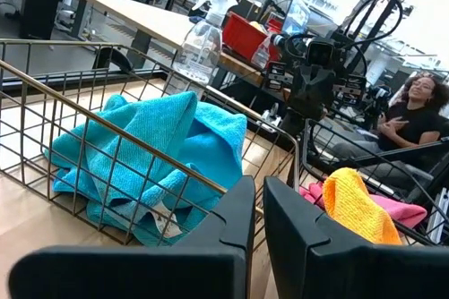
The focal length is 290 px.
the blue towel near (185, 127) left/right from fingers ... 6.4 cm left
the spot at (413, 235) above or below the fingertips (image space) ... below
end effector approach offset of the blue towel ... 20.5 cm
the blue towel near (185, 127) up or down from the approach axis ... down
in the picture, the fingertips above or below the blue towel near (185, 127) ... below
